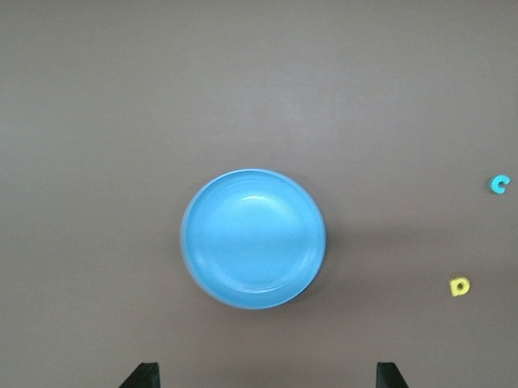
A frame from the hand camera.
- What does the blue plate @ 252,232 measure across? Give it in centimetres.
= 19.9
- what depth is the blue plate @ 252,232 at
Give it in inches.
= 20.7
